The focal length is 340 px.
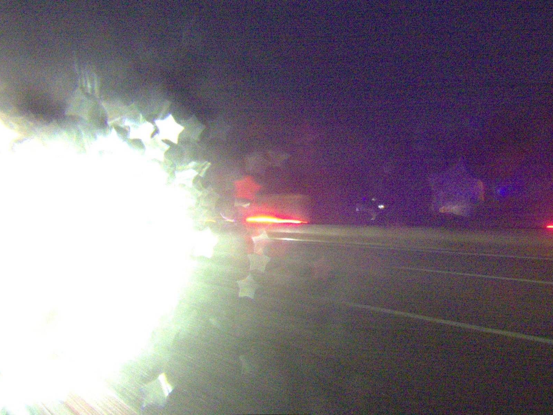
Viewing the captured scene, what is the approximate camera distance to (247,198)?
140 ft

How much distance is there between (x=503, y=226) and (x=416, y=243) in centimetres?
388

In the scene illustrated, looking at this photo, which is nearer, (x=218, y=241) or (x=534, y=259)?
(x=534, y=259)

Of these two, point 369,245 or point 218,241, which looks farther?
point 218,241

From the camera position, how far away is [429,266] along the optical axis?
8.66m

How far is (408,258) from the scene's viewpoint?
34.2ft

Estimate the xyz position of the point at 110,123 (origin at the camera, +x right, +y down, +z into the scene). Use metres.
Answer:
(-0.73, -0.36, 1.52)

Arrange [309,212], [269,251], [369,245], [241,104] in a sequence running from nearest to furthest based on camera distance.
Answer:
[241,104]
[269,251]
[369,245]
[309,212]

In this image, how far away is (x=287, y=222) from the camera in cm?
2100

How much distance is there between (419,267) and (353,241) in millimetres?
6064

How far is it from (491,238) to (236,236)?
12364mm

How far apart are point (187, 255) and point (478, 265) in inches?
347

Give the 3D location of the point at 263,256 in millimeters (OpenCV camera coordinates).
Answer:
(-428, 1546, 11306)

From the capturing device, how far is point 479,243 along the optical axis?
11809 mm

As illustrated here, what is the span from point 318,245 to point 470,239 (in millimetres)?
5525

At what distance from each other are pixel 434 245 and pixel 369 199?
32568 millimetres

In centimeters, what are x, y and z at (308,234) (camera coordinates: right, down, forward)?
(151, 124, 1647)

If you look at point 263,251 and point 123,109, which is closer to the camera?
point 123,109

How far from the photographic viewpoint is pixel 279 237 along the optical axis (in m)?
17.5

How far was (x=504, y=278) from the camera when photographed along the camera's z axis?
23.5 feet

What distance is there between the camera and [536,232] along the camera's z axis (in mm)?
10869

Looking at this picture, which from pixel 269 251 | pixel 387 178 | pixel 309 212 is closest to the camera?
pixel 269 251

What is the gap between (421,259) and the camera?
395 inches
